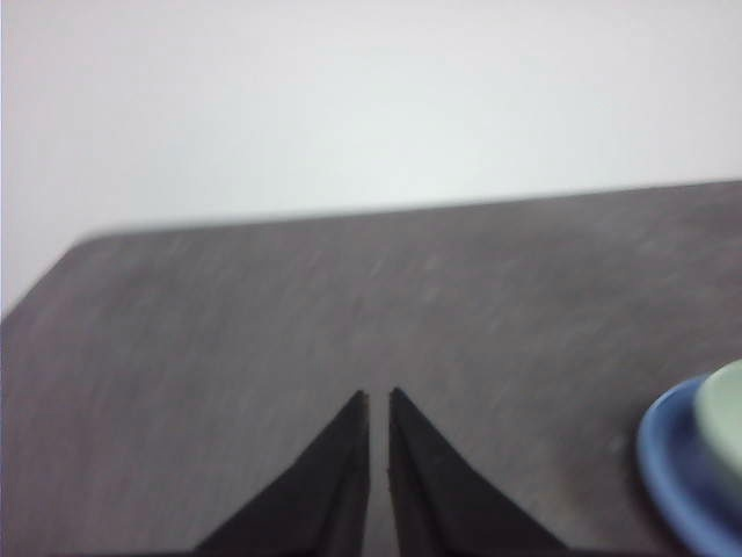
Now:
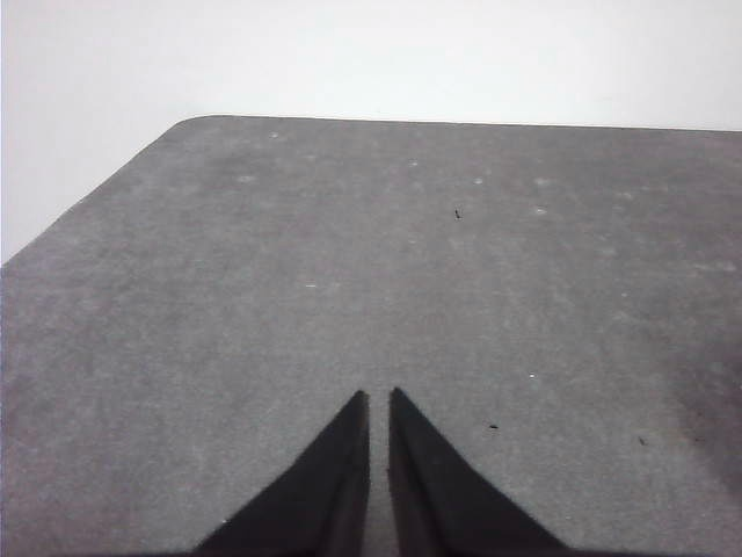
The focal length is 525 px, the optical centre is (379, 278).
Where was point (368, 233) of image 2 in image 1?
[274, 340]
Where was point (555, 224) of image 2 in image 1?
[447, 303]
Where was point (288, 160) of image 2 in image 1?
[190, 272]
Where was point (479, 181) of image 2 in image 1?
[375, 268]
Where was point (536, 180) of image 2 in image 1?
[426, 260]
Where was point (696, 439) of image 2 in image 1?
[581, 499]
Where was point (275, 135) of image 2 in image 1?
[171, 248]
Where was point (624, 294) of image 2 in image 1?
[510, 364]
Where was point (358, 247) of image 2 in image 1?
[266, 356]
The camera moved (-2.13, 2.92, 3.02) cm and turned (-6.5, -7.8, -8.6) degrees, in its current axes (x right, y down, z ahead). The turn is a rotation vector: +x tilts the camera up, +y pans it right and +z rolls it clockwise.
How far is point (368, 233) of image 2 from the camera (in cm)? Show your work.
In image 1: (274, 340)
Lens distortion: small
Corrected for the turn = (274, 340) rotated by (6.5, 7.8, 8.6) degrees = (344, 269)
Shift in y = 269 − 233 = 36 px
Pixels from centre = 269 − 278 = -9 px
Depth = (focal length × move down − pixels from centre × move ahead) / shift = (525 × 2.92 − (-9) × 3.02) / 36 = (1533 − (-27.18)) / 36 = 1560.18 / 36 = 43.3 cm
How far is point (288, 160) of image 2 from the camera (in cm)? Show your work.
In image 1: (190, 272)
Lens distortion: small
Corrected for the turn = (190, 272) rotated by (6.5, 7.8, 8.6) degrees = (273, 191)
Shift in y = 191 − 160 = 31 px
Pixels from centre = 191 − 278 = -87 px
Depth = (focal length × move down − pixels from centre × move ahead) / shift = (525 × 2.92 − (-87) × 3.02) / 31 = (1533 − (-262.74)) / 31 = 1795.74 / 31 = 57.9 cm
